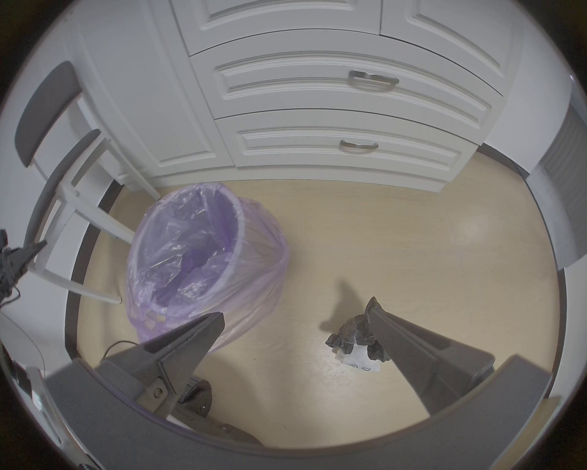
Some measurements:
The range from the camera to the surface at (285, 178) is 22.1in.
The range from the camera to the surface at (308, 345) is 13.3in.
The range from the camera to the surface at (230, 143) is 16.8in.
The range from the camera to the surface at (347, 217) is 19.0in.
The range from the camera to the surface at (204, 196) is 10.4in.
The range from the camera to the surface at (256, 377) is 12.2in.
